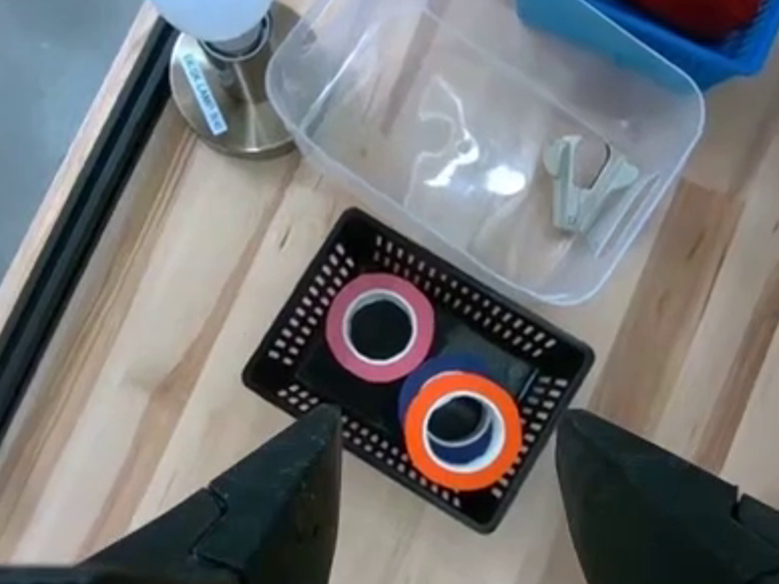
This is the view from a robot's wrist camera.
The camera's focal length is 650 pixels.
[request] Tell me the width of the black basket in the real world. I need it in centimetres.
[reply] The black basket: about 15.5 centimeters.
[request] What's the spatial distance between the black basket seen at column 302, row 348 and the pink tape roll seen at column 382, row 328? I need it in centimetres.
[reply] Best guess: 4.8 centimeters.
